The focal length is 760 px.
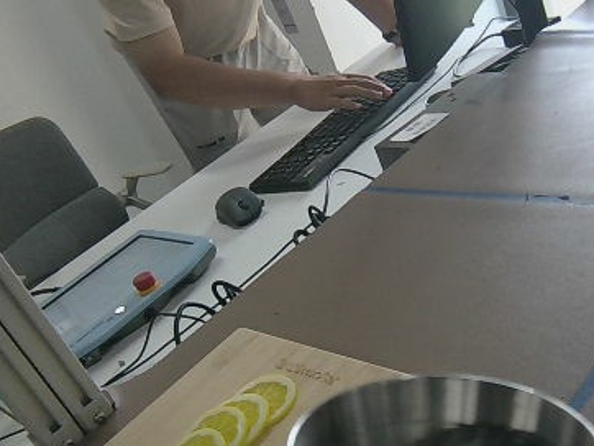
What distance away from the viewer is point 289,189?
4.160 ft

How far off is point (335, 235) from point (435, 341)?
0.254m

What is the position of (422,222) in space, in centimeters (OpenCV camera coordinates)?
(12.3, -0.1, 74.6)

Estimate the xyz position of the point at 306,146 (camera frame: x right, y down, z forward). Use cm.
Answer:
(1.7, -13.4, 136.9)

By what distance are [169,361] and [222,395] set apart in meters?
0.125

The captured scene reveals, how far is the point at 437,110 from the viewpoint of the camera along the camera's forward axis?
3.611 ft

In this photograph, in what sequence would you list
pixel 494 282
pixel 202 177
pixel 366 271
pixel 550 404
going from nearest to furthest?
pixel 550 404, pixel 494 282, pixel 366 271, pixel 202 177

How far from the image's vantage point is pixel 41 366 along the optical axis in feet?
2.064

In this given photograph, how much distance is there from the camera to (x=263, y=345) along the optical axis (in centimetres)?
64.1

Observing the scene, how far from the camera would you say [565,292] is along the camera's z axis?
554 millimetres

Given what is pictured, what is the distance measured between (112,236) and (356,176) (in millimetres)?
478

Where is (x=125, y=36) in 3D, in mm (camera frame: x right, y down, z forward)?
(-313, -342, 1492)

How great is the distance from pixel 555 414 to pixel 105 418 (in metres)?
0.557

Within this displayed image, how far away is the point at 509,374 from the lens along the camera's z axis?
1.646 ft

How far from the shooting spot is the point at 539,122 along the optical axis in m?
0.836

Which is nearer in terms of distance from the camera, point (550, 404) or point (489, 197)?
point (550, 404)

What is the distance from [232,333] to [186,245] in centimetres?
46.3

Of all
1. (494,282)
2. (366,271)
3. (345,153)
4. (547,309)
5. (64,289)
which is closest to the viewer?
(547,309)

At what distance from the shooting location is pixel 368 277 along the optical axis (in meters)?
0.695

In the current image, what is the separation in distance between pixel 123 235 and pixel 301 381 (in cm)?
88.3

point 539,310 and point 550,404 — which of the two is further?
point 539,310

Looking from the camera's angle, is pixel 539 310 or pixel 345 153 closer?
pixel 539 310

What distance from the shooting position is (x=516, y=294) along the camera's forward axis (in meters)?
0.578
